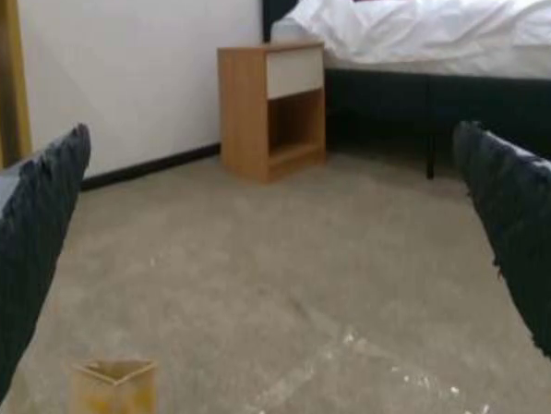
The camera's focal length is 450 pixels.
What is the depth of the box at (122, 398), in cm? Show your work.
Physical size ≈ 14.9 cm
Endpoints: (69, 398), (157, 398)
Apparent size = 157 − 69 = 88 px
Depth = focal length × physical size ÷ apparent size = 450 × 14.9 ÷ 88 = 76.2 cm
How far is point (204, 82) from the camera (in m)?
2.35
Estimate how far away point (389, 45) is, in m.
1.94
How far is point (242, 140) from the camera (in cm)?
204.6
